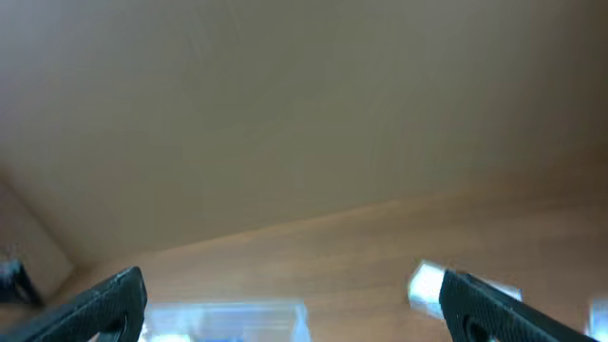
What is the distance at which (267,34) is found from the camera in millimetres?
551

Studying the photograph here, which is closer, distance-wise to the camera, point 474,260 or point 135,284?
point 135,284

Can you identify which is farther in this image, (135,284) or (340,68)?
(340,68)

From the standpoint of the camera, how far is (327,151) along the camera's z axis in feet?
2.115

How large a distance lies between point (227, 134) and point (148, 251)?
18.57 inches

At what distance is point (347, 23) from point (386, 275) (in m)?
0.422

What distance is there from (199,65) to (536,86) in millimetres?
609

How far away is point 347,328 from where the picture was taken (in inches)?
16.82

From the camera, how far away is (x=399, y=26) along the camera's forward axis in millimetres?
512

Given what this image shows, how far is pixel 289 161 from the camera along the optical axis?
670 millimetres

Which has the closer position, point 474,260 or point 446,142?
point 474,260

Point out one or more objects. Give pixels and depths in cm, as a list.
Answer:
- container (228,321): 42.5 cm

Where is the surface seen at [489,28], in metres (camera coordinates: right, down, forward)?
(0.305, -0.230, 0.494)

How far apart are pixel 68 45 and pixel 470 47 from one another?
76.7cm

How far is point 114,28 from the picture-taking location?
0.591m

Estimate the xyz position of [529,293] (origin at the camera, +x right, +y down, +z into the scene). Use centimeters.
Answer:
(28.2, 15.2, 37.6)

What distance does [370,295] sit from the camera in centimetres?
46.1

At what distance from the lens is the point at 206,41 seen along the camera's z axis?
1.883 ft
